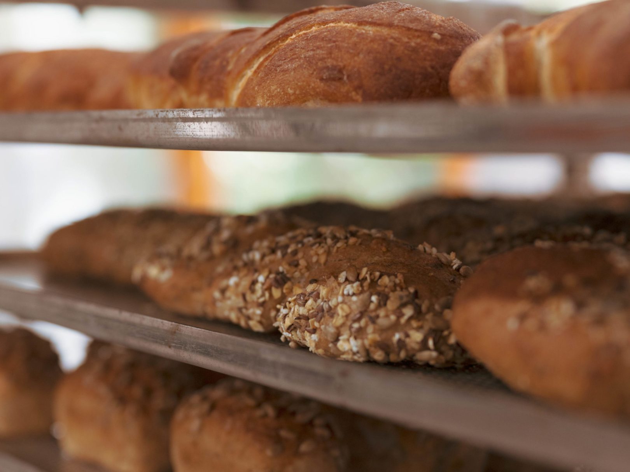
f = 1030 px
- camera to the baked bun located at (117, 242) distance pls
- About 67.1 centimeters.
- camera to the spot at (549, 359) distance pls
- About 40.3 centimeters.
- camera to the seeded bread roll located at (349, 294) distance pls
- About 47.2 centimeters.
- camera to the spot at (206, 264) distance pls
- About 56.5 centimeters.
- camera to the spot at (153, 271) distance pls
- About 58.0 centimeters.
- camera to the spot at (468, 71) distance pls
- About 42.2 centimeters.
